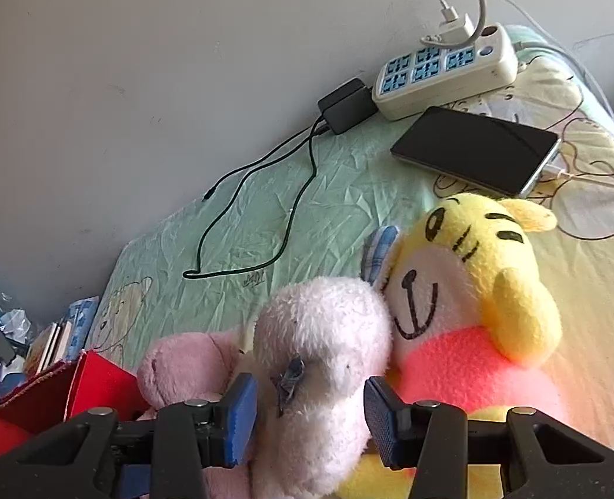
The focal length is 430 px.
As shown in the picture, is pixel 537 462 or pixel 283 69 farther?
pixel 283 69

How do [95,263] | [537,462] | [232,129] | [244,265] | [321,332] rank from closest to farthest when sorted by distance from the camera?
[537,462] < [321,332] < [244,265] < [232,129] < [95,263]

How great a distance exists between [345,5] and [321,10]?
0.030 metres

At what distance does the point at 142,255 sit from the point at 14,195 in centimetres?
31.3

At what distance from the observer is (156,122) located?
61.7cm

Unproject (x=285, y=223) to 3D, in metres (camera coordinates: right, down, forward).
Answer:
(-0.024, -0.029, 0.502)

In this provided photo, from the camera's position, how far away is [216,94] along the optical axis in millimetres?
585

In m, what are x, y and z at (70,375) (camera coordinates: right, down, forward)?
(-0.214, 0.111, 0.344)

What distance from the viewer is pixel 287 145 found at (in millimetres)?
622

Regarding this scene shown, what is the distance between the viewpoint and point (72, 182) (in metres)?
0.700

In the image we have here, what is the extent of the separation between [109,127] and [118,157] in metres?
0.056

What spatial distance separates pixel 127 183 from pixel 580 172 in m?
0.663

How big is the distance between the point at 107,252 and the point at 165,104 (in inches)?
14.50

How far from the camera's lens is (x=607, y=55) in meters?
0.474

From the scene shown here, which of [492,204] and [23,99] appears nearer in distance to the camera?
[492,204]

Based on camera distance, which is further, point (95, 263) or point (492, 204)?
point (95, 263)

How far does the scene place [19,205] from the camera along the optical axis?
29.06 inches

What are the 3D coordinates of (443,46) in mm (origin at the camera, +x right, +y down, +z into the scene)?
(156, -237, 454)

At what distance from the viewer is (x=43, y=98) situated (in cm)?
57.8

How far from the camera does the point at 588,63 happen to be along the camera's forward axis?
1.606 feet

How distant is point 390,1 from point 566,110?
0.265m

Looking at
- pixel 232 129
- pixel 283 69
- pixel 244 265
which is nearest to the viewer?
pixel 244 265

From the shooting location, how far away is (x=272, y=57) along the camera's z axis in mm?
546
